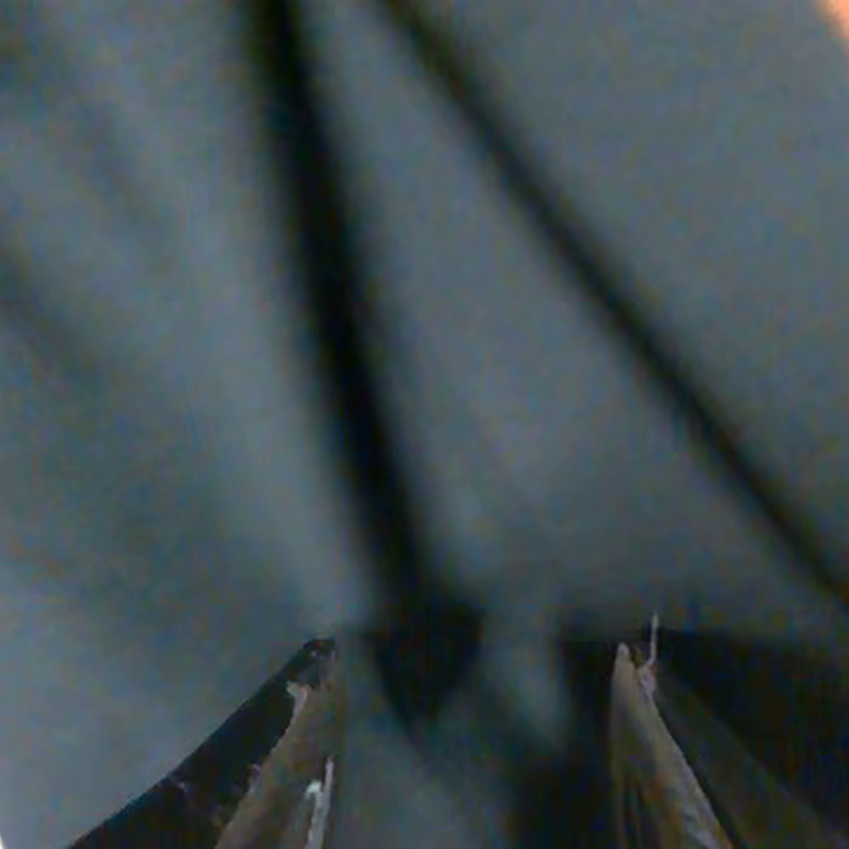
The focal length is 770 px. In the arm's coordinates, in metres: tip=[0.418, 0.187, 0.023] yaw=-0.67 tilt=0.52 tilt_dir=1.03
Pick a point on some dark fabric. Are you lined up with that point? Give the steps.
Dark fabric: pixel (10, 173)
Spot straight below the gripper: (484, 676)
Gap right in the picture: about -0.076 m
Gap up in the picture: about 0.077 m
Picture right, in the arm's axes = (cos(yaw), sin(yaw)) = (cos(-0.67), sin(-0.67)) = (0.784, -0.621)
Picture up, in the arm's axes = (-sin(yaw), cos(yaw)) = (0.621, 0.784)
Move = gap right * picture right + gap up * picture up = -0.076 * (0.784, -0.621) + 0.077 * (0.621, 0.784) = (-0.012, 0.108) m
Goal = tip + move = (0.418, 0.187) + (-0.012, 0.108) = (0.406, 0.295) m
Length of the move = sqrt((-0.012)^2 + 0.108^2) = 0.109 m
Lined up (within 0.02 m)? 0.109 >= 0.02, so no
